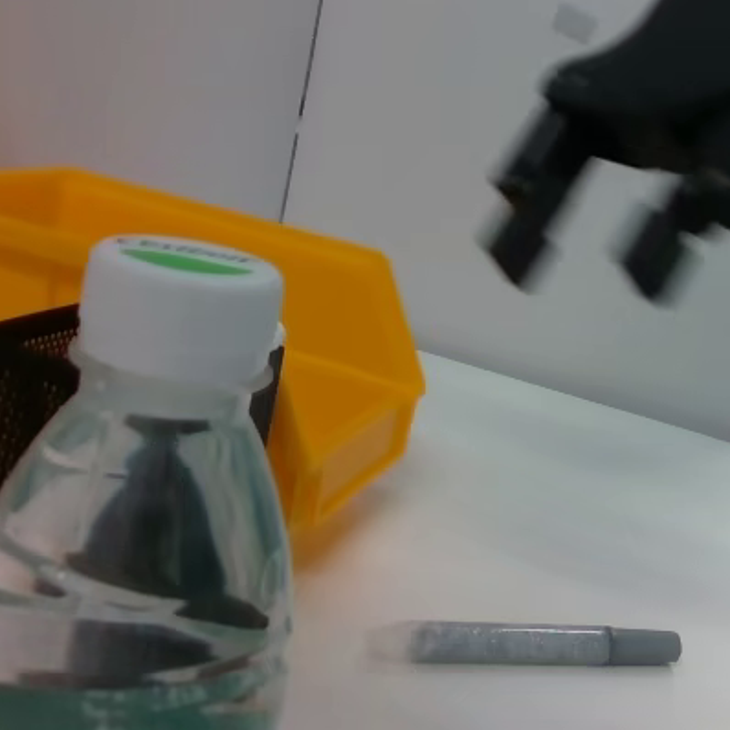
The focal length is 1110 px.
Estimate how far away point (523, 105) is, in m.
0.819
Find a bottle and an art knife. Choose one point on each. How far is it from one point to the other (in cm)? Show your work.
Bottle: at (134, 549), depth ≈ 18.1 cm
Art knife: at (534, 642), depth ≈ 43.2 cm
Difference across the image ≈ 11.9 cm
Depth difference = 43.2 - 18.1 = 25.1 cm
Distance = sqrt(difference across the image^2 + depth difference^2) = sqrt(11.9^2 + 25.1^2) = 27.8 cm
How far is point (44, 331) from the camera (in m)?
0.370
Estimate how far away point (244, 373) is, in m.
0.184
